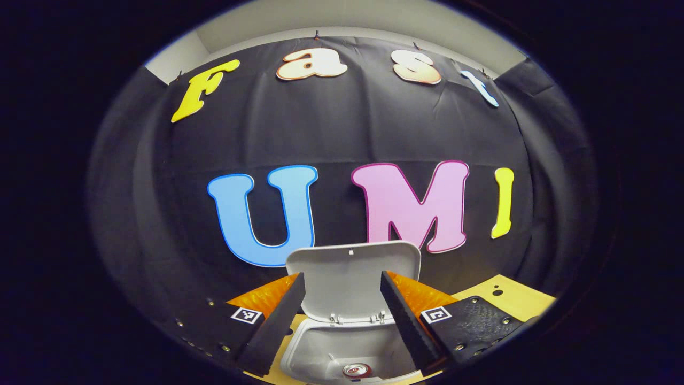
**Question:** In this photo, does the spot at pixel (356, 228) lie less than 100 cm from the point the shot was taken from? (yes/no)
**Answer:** yes

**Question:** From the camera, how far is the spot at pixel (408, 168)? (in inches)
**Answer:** 16.6

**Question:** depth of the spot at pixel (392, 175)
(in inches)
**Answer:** 16.4

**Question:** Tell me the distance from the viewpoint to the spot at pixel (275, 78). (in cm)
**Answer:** 37.9

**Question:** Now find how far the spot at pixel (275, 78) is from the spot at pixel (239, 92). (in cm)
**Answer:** 12.5

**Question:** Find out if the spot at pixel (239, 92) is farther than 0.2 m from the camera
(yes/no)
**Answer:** yes

